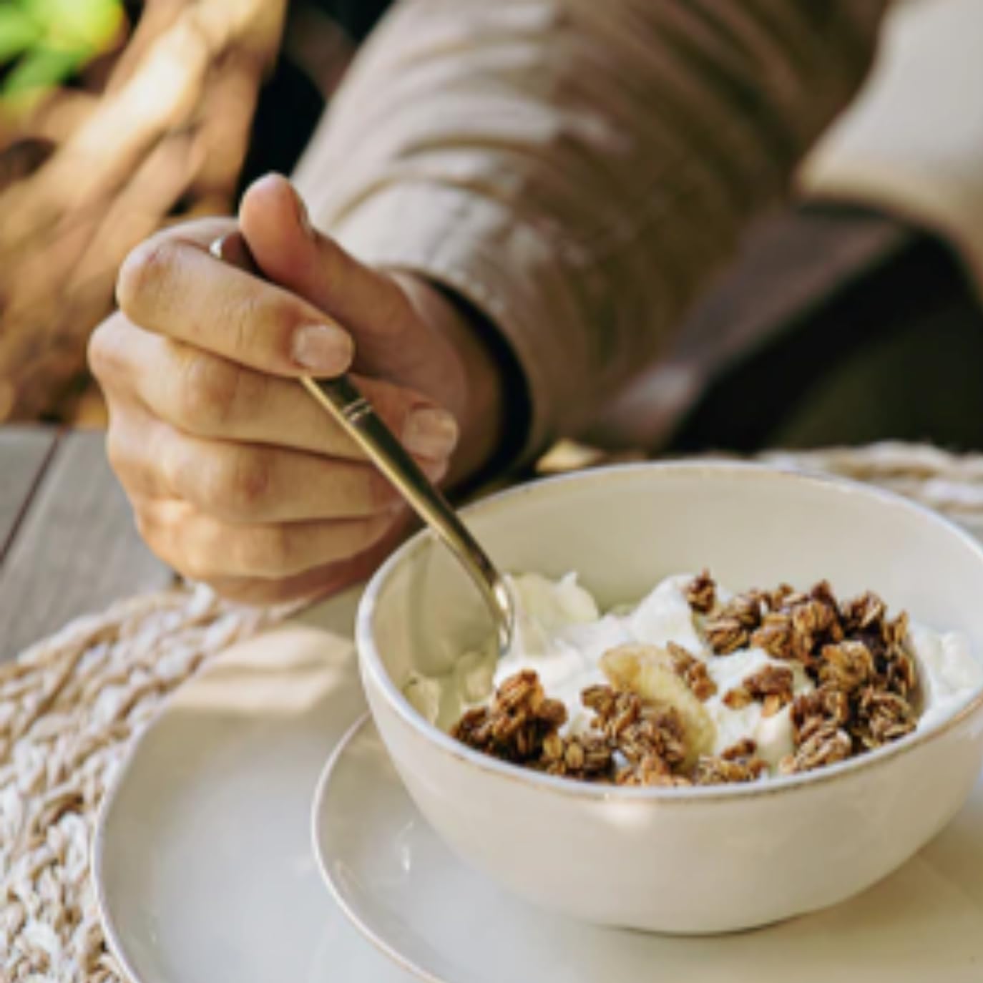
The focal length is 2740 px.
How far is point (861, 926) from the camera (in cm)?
59.9
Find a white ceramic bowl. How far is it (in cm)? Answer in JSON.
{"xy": [718, 821], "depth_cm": 55.6}
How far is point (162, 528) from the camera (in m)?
0.730
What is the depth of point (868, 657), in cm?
62.7
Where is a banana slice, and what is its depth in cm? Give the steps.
Pixel: (661, 691)
Endpoints: (614, 645), (714, 744)
Span in pixels = √((714 - 614)² + (744 - 645)²) = 141 px
True span ≈ 3.2 cm
Distance = focal length · true span / span in pixels = 2740 · 3.2 / 141 = 62.2 cm
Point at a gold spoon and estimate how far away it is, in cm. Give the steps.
Pixel: (398, 466)
Endpoints: (223, 237), (515, 624)
Span in pixels = √((515 - 223)² + (624 - 237)²) = 485 px
True span ≈ 11.7 cm
Distance = focal length · true span / span in pixels = 2740 · 11.7 / 485 = 66.1 cm
